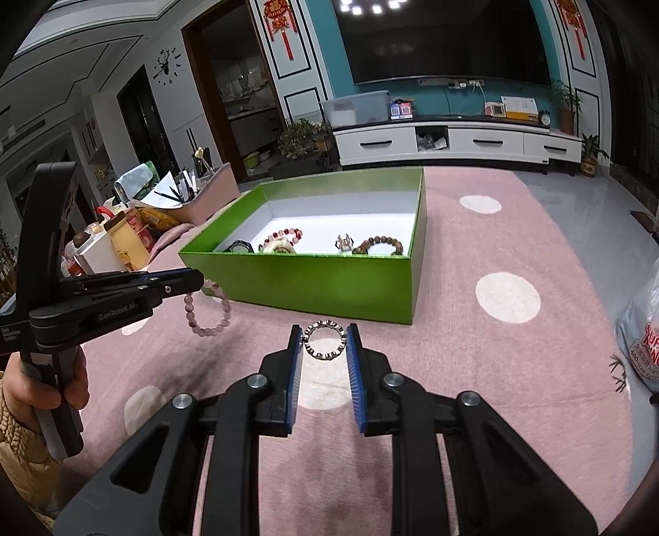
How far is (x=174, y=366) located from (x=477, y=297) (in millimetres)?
326

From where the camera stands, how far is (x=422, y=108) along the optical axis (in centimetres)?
163.7

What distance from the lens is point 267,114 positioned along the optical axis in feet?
10.88

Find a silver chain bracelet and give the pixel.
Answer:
(323, 339)

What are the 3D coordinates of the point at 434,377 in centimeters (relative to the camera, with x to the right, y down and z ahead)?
(8.2, 8.2, 16.7)

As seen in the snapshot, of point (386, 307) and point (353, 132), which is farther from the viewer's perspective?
point (353, 132)

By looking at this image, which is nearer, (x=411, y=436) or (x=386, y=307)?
(x=411, y=436)

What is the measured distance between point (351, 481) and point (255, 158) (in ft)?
11.85

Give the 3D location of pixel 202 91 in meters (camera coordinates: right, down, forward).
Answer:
(-1.342, -1.904, 2.008)

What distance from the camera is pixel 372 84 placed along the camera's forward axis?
162.8 cm

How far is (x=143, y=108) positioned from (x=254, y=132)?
197.9 cm

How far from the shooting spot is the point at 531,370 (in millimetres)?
137

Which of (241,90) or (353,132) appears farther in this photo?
(241,90)

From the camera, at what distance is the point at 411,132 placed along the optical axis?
153.6 centimetres

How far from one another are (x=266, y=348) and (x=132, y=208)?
0.56 metres

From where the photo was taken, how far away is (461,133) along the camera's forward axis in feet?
4.62

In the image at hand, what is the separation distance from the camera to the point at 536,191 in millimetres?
1157

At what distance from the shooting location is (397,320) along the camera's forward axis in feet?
0.70
